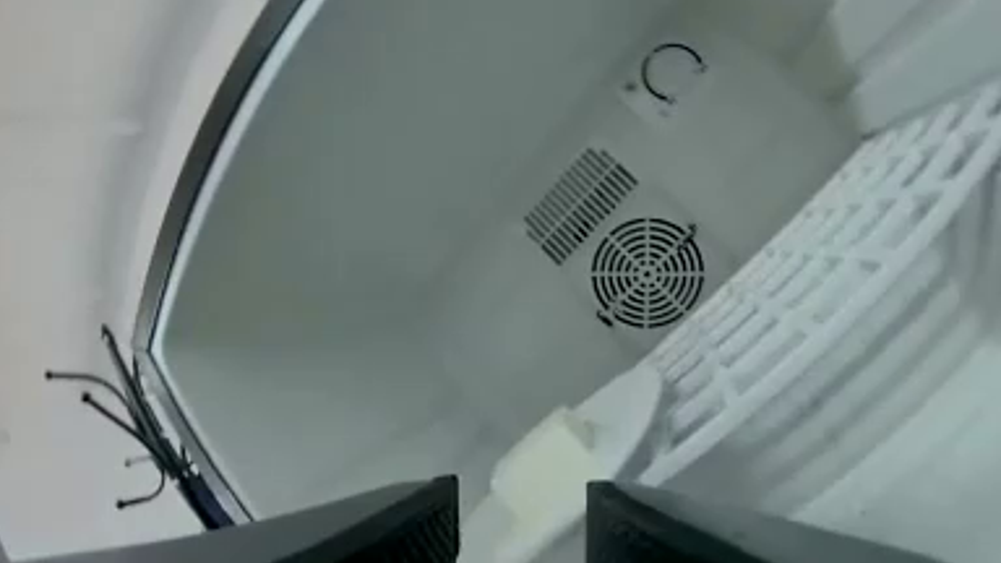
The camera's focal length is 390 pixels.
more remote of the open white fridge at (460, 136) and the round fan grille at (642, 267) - The round fan grille
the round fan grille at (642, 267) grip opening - 88 millimetres
